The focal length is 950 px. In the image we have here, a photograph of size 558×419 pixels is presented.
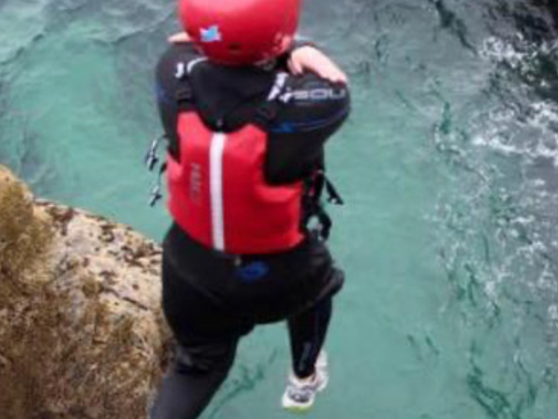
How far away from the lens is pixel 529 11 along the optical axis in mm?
12434

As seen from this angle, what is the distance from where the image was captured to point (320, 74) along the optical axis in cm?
448

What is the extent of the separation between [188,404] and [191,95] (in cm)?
186

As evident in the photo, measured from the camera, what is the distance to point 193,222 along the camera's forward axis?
15.8 ft

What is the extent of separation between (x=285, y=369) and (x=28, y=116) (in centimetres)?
556

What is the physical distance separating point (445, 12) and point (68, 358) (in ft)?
24.5

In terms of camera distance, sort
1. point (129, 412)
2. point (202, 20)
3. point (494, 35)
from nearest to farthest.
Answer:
point (202, 20)
point (129, 412)
point (494, 35)

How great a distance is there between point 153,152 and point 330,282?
1283mm

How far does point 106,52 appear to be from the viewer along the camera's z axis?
12.9m

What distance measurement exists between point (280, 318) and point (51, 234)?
344 cm

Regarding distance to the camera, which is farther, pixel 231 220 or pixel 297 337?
pixel 297 337

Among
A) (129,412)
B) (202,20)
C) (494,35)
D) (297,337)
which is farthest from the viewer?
(494,35)

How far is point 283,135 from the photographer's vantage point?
4.42m

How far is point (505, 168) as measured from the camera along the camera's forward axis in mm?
10097

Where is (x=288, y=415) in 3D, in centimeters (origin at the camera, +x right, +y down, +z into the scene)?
(9, 169, 796)

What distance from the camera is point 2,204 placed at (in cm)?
756

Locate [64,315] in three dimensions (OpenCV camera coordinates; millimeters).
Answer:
(-1673, 829, 7740)

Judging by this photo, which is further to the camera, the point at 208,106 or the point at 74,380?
the point at 74,380

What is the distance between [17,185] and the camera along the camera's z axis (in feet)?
25.7

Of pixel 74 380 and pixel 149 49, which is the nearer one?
pixel 74 380

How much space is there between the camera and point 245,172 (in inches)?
176

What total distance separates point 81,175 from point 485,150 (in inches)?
182

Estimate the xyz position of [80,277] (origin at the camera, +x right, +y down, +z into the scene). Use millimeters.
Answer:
(-1600, 544, 7941)
